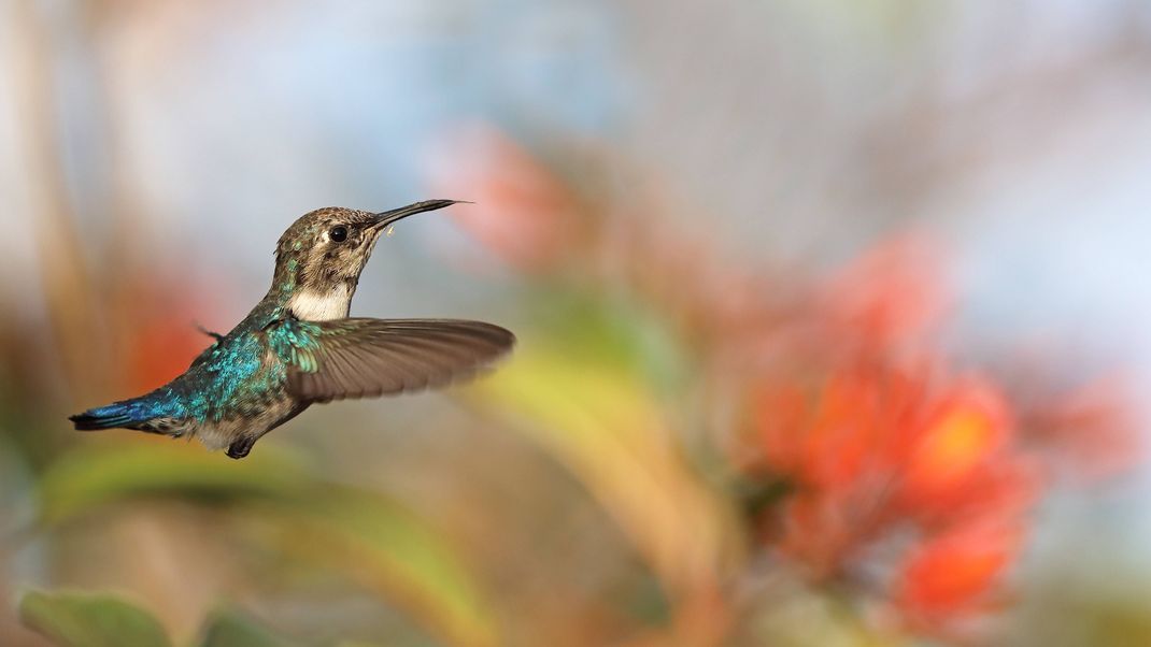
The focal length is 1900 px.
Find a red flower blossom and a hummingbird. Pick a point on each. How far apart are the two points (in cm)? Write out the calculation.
Red flower blossom: pixel (899, 482), depth ≈ 37.3 cm
Hummingbird: pixel (308, 345), depth ≈ 24.0 cm
Difference in the image plane ≈ 10.2 cm
Depth difference = 37.3 - 24.0 = 13.3 cm
Straight-line distance = √(difference in the image plane² + depth difference²) = √(10.2² + 13.3²) = 16.8 cm
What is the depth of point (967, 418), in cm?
36.8
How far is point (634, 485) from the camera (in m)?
0.414
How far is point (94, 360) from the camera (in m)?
0.415
